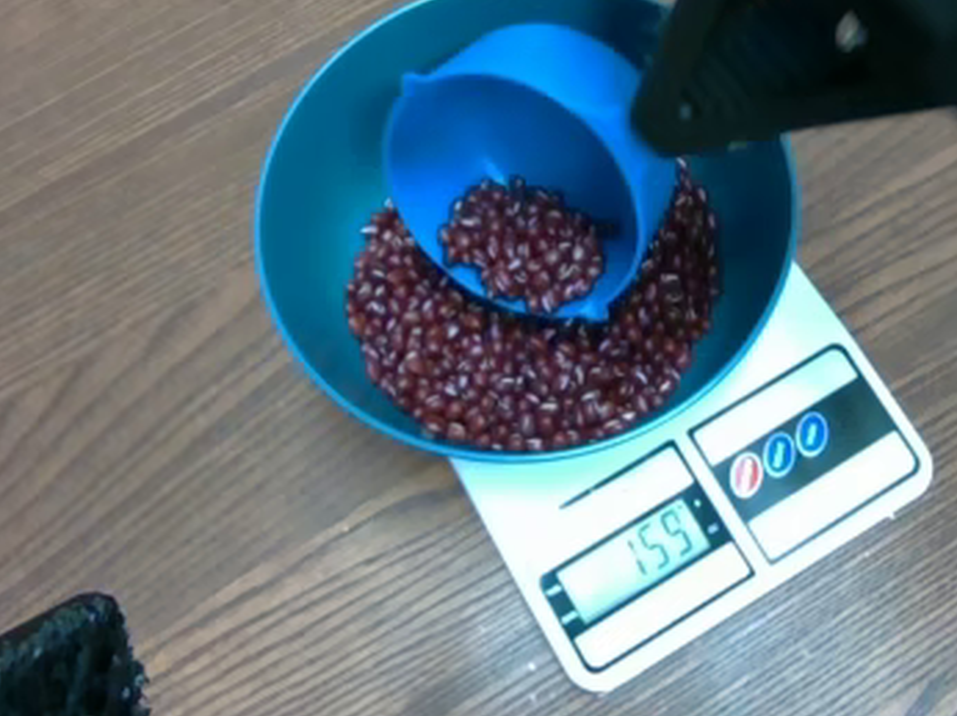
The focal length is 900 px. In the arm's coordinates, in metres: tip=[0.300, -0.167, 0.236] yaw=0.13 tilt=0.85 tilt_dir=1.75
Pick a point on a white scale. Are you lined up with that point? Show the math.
White scale: at (654, 532)
Going straight down, the gripper lands at: (603, 684)
Error right in the image ≈ 0.018 m
Error up in the image ≈ 0.050 m
Image right, in the arm's axes = (cos(yaw), sin(yaw)) = (cos(0.13), sin(0.13)) = (0.992, 0.130)
Image up, in the arm's axes = (-sin(yaw), cos(yaw)) = (-0.130, 0.992)
Move = error right · image right + error up · image up = 0.018 · (0.992, 0.130) + 0.050 · (-0.130, 0.992) = (0.011, 0.052) m
New position = tip + move = (0.300, -0.167) + (0.011, 0.052) = (0.311, -0.115) m
Length of the move = √(0.011² + 0.052²) = 0.053 m
Lined up (within 0.02 m)? 0.053 ≥ 0.02, so no
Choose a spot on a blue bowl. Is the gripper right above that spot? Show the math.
Blue bowl: at (322, 192)
Going straight down, the gripper lands at: (603, 684)
Error right in the image ≈ -0.095 m
Error up in the image ≈ 0.155 m
Image right, in the arm's axes = (cos(yaw), sin(yaw)) = (cos(0.13), sin(0.13)) = (0.992, 0.130)
Image up, in the arm's axes = (-sin(yaw), cos(yaw)) = (-0.130, 0.992)
Move = error right · image right + error up · image up = -0.095 · (0.992, 0.130) + 0.155 · (-0.130, 0.992) = (-0.114, 0.141) m
New position = tip + move = (0.300, -0.167) + (-0.114, 0.141) = (0.186, -0.026) m
Length of the move = √((-0.114)² + 0.141²) = 0.181 m
Lined up (within 0.02 m)? 0.181 ≥ 0.02, so no
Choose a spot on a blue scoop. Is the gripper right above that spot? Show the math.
Blue scoop: at (518, 111)
Going straight down, the gripper lands at: (603, 684)
Error right in the image ≈ -0.024 m
Error up in the image ≈ 0.162 m
Image right, in the arm's axes = (cos(yaw), sin(yaw)) = (cos(0.13), sin(0.13)) = (0.992, 0.130)
Image up, in the arm's axes = (-sin(yaw), cos(yaw)) = (-0.130, 0.992)
Move = error right · image right + error up · image up = -0.024 · (0.992, 0.130) + 0.162 · (-0.130, 0.992) = (-0.045, 0.158) m
New position = tip + move = (0.300, -0.167) + (-0.045, 0.158) = (0.255, -0.009) m
Length of the move = √((-0.045)² + 0.158²) = 0.164 m
Lined up (within 0.02 m)? 0.164 ≥ 0.02, so no
